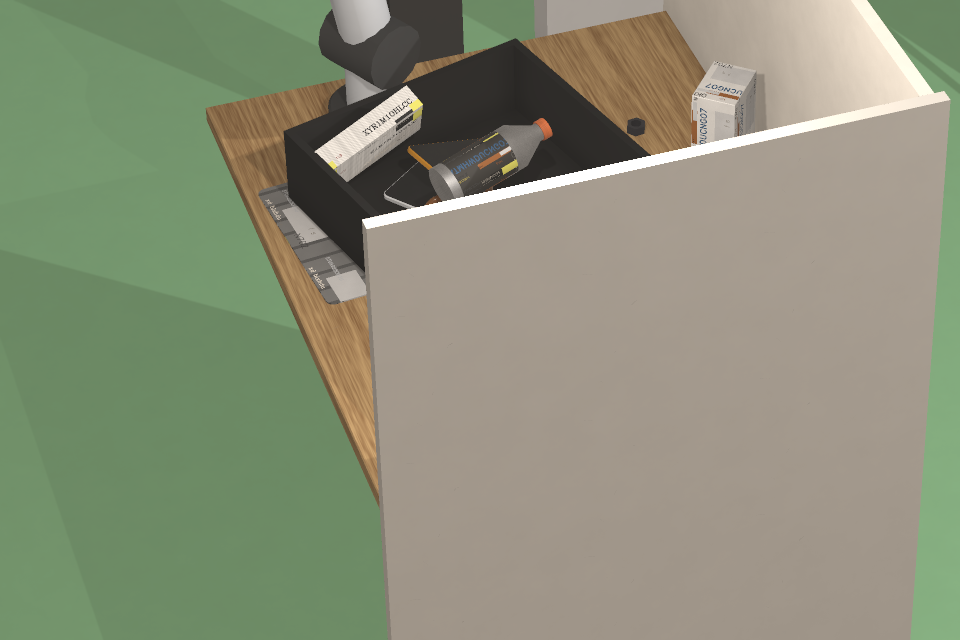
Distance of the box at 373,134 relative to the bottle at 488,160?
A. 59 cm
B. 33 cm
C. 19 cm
C

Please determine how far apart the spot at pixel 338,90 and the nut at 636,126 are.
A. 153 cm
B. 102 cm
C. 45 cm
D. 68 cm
C

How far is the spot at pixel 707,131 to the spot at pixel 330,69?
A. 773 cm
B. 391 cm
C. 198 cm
C

